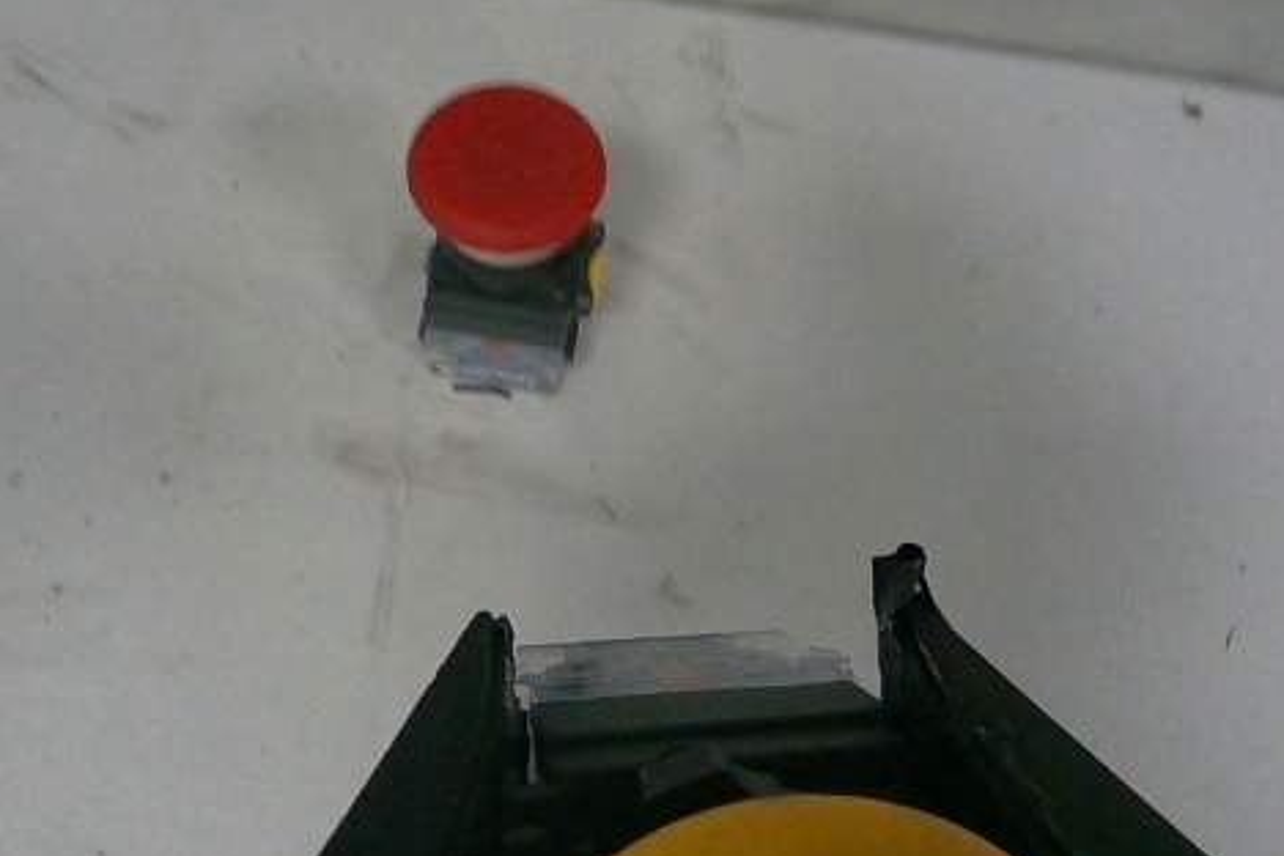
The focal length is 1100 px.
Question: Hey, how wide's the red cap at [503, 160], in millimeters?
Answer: about 37 millimeters

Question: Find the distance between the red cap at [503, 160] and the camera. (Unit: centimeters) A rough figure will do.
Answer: about 21 centimeters

